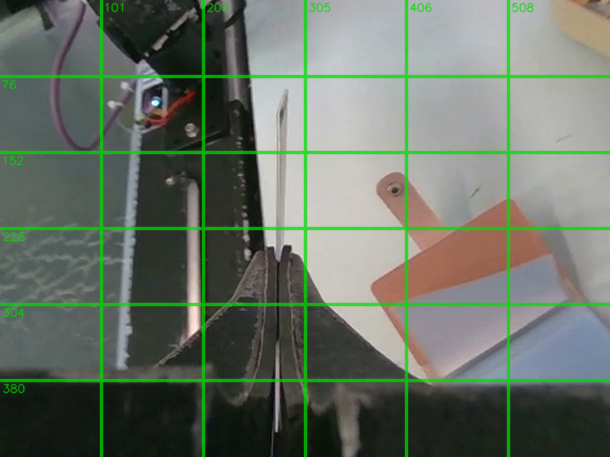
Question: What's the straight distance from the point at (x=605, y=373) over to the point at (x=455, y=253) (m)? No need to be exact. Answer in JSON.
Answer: {"value_m": 0.10}

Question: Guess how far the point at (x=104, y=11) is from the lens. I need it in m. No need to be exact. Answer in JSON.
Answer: {"value_m": 0.47}

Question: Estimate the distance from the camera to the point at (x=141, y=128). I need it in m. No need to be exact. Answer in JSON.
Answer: {"value_m": 0.59}

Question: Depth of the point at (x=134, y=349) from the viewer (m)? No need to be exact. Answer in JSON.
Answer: {"value_m": 0.46}

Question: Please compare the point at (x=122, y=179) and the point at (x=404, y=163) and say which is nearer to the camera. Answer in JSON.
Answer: {"value": "point at (x=404, y=163)"}

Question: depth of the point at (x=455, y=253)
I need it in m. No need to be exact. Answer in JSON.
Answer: {"value_m": 0.35}

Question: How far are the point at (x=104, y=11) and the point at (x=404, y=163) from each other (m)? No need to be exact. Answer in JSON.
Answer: {"value_m": 0.28}

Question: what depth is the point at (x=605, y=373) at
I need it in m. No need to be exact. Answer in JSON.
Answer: {"value_m": 0.32}

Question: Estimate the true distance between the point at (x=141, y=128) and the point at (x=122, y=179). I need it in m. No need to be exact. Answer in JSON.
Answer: {"value_m": 0.06}

